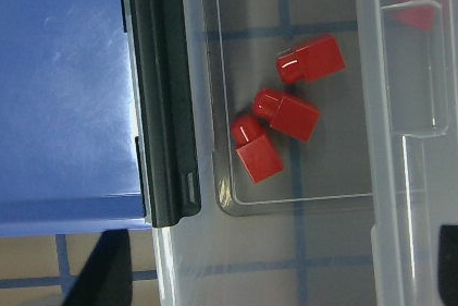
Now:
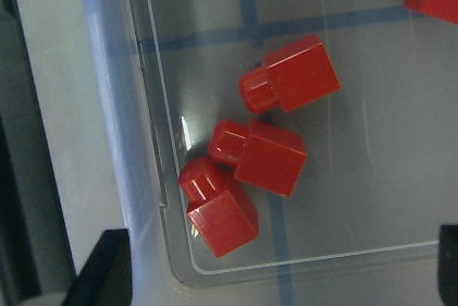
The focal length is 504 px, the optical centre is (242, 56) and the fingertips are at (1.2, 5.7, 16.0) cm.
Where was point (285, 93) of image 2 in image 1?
[308, 69]
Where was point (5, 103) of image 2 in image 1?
[170, 49]
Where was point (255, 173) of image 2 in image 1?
[284, 124]
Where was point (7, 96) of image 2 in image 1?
[171, 44]
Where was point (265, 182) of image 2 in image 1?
[291, 130]
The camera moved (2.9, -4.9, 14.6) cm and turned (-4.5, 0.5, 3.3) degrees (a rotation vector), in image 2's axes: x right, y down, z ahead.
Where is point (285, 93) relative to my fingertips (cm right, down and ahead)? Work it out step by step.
Same point in image 1: (308, 69)
Lens distortion: small
Without the rotation = (308, 69) rotated by (4.5, -0.5, -3.3) degrees = (303, 26)
Parallax in y = 26 − 93 = -67 px
Pixels from centre = 26 − 56 = -30 px
Depth = (focal length × move down − pixels from centre × move ahead) / parallax = (504 × (-4.9) − (-30) × 14.6) / (-67) = (-2469.6 − (-438)) / (-67) = -2031.6 / (-67) = 30.3 cm
Right of the camera = (x − centre x) × depth / focal length = (285 − 242) × 30.3 / 504 = 2.6 cm
Down from the camera = (y − centre y) × depth / focal length = (93 − 56) × 30.3 / 504 = 2.2 cm
From the fingertips = (right, down, depth) − fingertips = (2.6, 2.2, 30.3) − (1.2, 5.7, 16.0) = (1.4, -3.5, 14.3) cm
Between the fingers? no
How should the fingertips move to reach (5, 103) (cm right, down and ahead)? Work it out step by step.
Same point in image 1: (170, 49)
Lens distortion: small
Without the rotation = (170, 49) rotated by (4.5, -0.5, -3.3) degrees = (164, 14)
Parallax in x = 164 − 5 = 159 px
Pixels from centre = 164 − 242 = -78 px
Depth = (focal length × move right − pixels from centre × move ahead) / parallax = (504 × 2.9 − (-78) × 14.6) / 159 = (1461.6 − (-1138.8)) / 159 = 2600.4 / 159 = 16.4 cm
Right of the camera = (x − centre x) × depth / focal length = (5 − 242) × 16.4 / 504 = -7.7 cm
Down from the camera = (y − centre y) × depth / focal length = (103 − 56) × 16.4 / 504 = 1.5 cm
From the fingertips = (right, down, depth) − fingertips = (-7.7, 1.5, 16.4) − (1.2, 5.7, 16.0) = (-8.9, -4.2, 0.4) cm
Between the fingers? no
